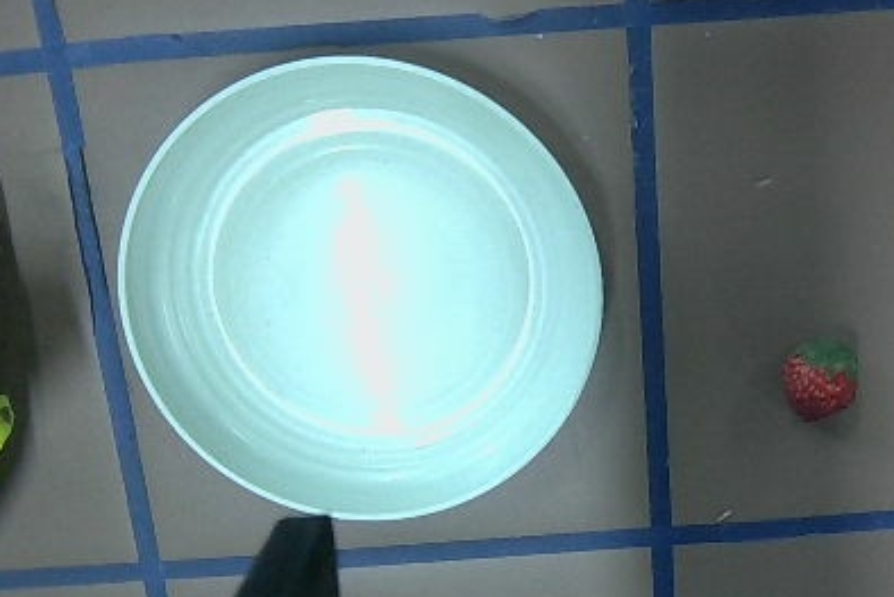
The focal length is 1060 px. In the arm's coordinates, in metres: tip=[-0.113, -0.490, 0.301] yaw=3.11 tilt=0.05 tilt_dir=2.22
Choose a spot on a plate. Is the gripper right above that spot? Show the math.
Plate: at (361, 264)
Where the gripper would land: (598, 198)
Offset right in the picture ≈ -0.101 m
Offset up in the picture ≈ -0.025 m
Picture right, in the arm's axes = (cos(yaw), sin(yaw)) = (cos(3.11), sin(3.11)) = (-1.000, 0.032)
Picture up, in the arm's axes = (-sin(yaw), cos(yaw)) = (-0.032, -1.000)
Move = offset right × picture right + offset up × picture up = -0.101 × (-1.000, 0.032) + (-0.025) × (-0.032, -1.000) = (0.102, 0.022) m
New position = tip + move = (-0.113, -0.490) + (0.102, 0.022) = (-0.011, -0.468) m
Distance to move = √(0.102² + 0.022²) = 0.104 m
Lined up (within 0.02 m)? 0.104 ≥ 0.02, so no
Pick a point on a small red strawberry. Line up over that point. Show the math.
Small red strawberry: at (820, 371)
Where the gripper would land: (598, 198)
Offset right in the picture ≈ 0.091 m
Offset up in the picture ≈ -0.073 m
Picture right, in the arm's axes = (cos(yaw), sin(yaw)) = (cos(3.11), sin(3.11)) = (-1.000, 0.032)
Picture up, in the arm's axes = (-sin(yaw), cos(yaw)) = (-0.032, -1.000)
Move = offset right × picture right + offset up × picture up = 0.091 × (-1.000, 0.032) + (-0.073) × (-0.032, -1.000) = (-0.089, 0.076) m
New position = tip + move = (-0.113, -0.490) + (-0.089, 0.076) = (-0.202, -0.414) m
Distance to move = √((-0.089)² + 0.076²) = 0.117 m
Lined up before the move (within 0.02 m)? 0.117 ≥ 0.02, so no
